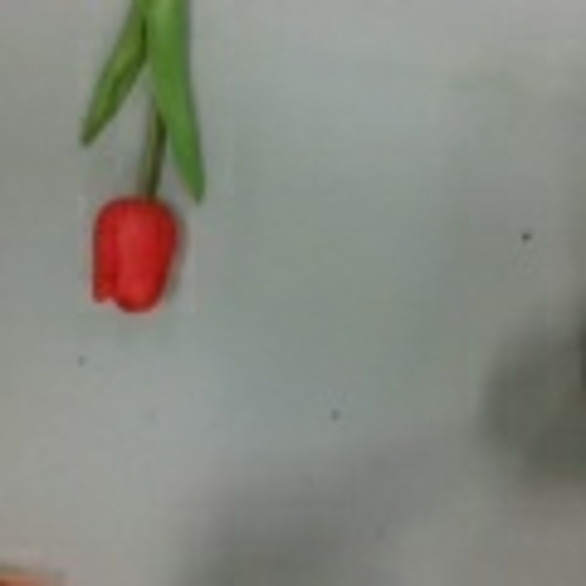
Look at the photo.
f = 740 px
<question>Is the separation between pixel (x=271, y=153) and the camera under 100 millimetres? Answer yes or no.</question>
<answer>no</answer>
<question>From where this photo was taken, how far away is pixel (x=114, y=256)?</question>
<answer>Its depth is about 300 millimetres.</answer>
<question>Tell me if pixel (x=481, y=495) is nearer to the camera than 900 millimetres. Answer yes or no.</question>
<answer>yes</answer>
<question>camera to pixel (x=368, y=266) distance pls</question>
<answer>About 335 millimetres from the camera.</answer>
